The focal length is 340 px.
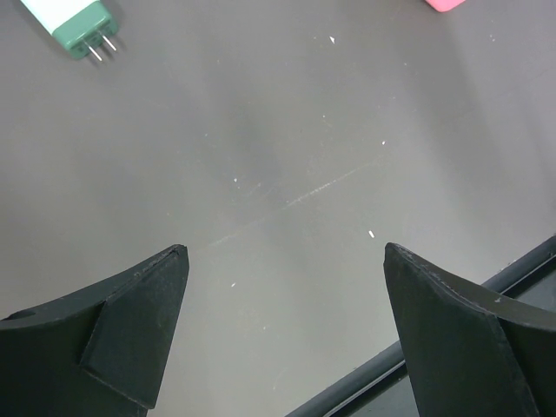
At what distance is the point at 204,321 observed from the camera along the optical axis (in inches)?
11.79

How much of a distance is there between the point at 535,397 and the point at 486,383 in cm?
1.2

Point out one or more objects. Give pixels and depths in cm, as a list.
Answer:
- pronged plug [82,22]: 23.2 cm

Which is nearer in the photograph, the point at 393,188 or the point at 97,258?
the point at 97,258

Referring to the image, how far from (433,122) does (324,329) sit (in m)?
0.234

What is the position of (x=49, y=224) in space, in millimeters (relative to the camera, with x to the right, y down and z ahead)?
(-181, 12, 261)

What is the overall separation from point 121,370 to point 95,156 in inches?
8.66

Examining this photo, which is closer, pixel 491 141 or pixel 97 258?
pixel 97 258

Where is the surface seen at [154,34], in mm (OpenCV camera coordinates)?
(-103, -140, 269)

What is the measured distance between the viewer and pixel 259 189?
0.992 ft

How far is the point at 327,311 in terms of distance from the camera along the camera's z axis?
33.0 centimetres

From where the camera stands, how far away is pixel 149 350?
0.356 ft

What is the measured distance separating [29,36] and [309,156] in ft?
0.770

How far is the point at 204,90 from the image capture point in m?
0.283

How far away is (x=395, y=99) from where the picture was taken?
0.330 metres

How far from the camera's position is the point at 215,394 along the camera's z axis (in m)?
0.308

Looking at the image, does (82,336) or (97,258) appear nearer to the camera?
(82,336)

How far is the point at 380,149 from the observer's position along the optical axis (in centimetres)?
33.0
